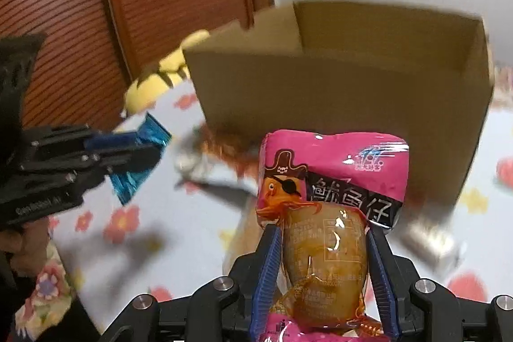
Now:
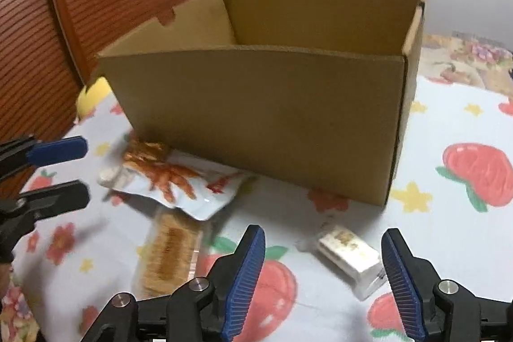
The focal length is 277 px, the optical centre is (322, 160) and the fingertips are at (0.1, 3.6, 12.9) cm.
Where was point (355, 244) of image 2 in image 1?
[436, 231]
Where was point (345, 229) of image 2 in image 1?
[428, 218]
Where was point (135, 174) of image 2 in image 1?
[215, 163]
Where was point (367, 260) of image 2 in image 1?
[447, 244]
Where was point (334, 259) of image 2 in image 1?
[418, 244]
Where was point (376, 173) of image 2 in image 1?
[451, 174]
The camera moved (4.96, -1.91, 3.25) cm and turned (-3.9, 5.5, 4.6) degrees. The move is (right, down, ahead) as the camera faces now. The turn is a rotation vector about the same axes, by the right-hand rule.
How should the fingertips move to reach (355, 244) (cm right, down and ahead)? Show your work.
In image 1: (436, 231)
Lens distortion: too large to triangulate
Depth: about 17.0 cm
Right of the camera: about 2.1 cm
Down from the camera: about 5.4 cm
From the fingertips = (right, down, depth) - fingertips = (2.1, 5.4, 17.0) - (0.1, 3.6, 12.9) = (2.0, 1.8, 4.1) cm
Between the fingers? no
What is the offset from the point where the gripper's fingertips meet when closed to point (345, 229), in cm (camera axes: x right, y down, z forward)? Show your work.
In image 1: (428, 218)
Lens distortion: too large to triangulate
Depth: about 18.0 cm
Right of the camera = (x - centre x) * depth / focal length = (345 - 322) * 18.0 / 277 = 1.5 cm
Down from the camera = (y - centre y) * depth / focal length = (229 - 160) * 18.0 / 277 = 4.5 cm
From the fingertips = (right, down, depth) - fingertips = (1.5, 4.5, 18.0) - (0.1, 3.6, 12.9) = (1.4, 0.9, 5.1) cm
Between the fingers? no
